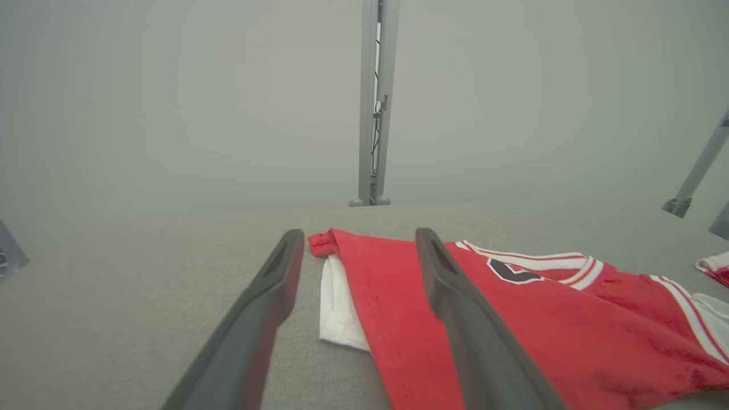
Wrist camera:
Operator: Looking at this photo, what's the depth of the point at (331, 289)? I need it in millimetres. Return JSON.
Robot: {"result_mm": 282}
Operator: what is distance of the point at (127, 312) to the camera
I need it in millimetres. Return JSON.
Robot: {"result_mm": 260}
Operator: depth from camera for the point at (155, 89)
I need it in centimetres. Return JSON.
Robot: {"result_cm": 57.7}
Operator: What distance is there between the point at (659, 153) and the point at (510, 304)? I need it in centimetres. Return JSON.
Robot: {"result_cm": 96.0}
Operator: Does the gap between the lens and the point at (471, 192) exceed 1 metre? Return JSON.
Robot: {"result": false}
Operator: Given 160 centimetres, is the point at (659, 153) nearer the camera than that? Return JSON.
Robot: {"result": true}
